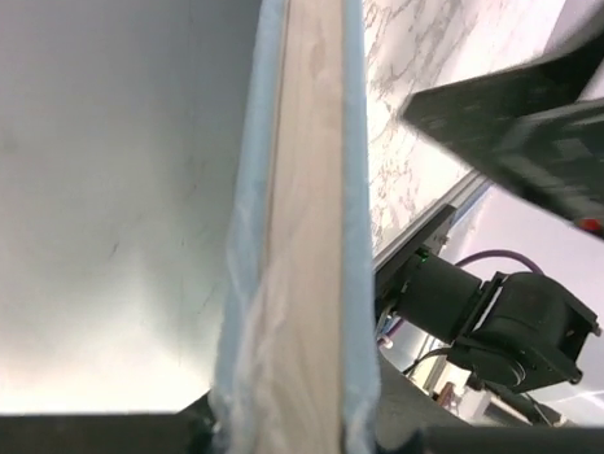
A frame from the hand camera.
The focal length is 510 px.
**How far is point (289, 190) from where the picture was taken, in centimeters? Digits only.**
7.6

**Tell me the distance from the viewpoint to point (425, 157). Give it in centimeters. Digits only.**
35.8

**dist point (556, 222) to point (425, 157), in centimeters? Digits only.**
37.7

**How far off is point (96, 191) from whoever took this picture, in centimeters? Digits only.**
12.8

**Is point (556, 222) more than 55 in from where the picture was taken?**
no

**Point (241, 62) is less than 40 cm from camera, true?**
yes

